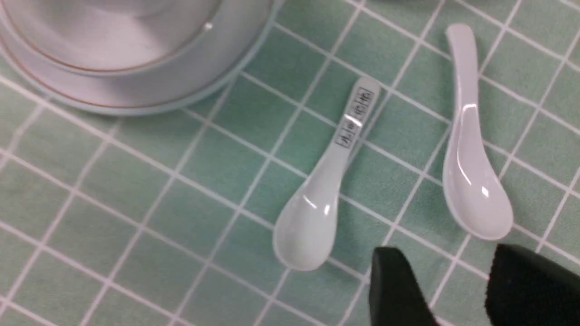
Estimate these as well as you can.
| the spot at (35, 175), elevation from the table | 0.000 metres |
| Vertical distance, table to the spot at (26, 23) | 0.043 metres |
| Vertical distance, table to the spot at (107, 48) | 0.016 metres |
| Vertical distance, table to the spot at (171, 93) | 0.020 metres |
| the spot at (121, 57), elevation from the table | 0.018 metres |
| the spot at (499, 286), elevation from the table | 0.168 metres |
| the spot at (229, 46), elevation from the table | 0.019 metres |
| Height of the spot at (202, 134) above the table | 0.000 metres |
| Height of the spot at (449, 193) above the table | 0.017 metres |
